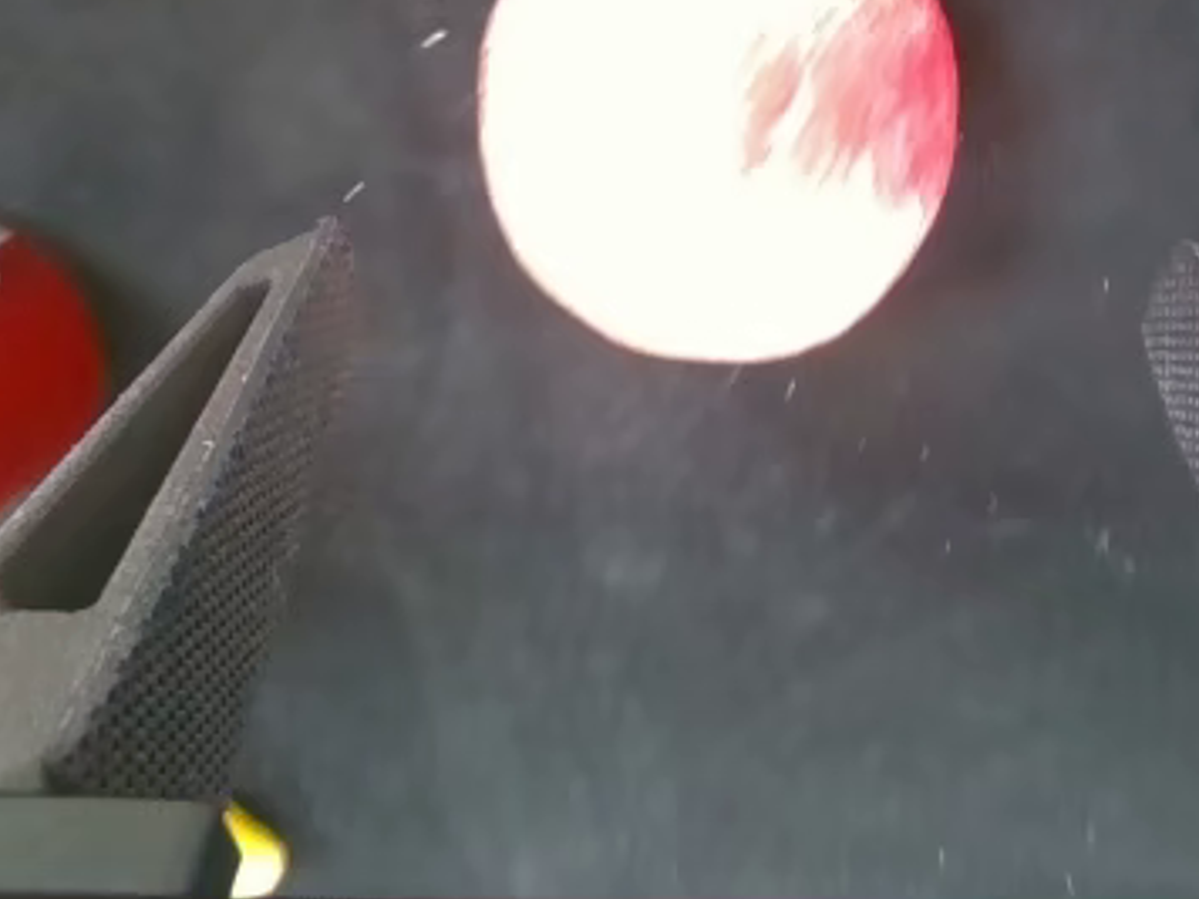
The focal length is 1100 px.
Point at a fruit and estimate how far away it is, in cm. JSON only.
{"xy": [719, 45], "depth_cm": 12.9}
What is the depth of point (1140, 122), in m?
0.189
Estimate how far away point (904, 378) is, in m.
0.210
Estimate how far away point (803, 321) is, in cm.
14.9
